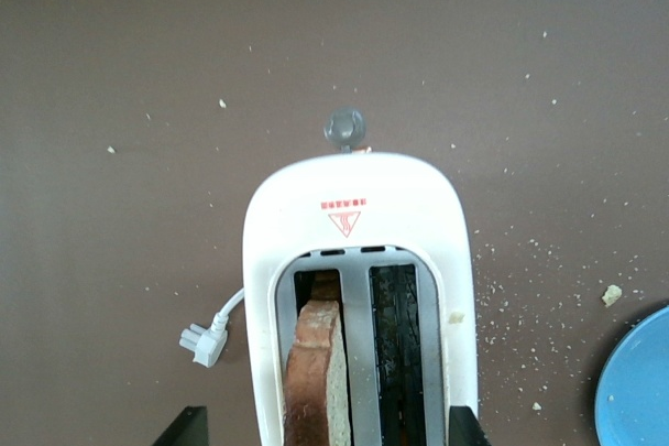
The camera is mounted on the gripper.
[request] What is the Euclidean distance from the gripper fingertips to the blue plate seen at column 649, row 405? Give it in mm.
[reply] 361 mm, roughly.
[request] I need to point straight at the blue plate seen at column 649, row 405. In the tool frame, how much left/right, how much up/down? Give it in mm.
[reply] It's 277 mm to the right and 93 mm down.
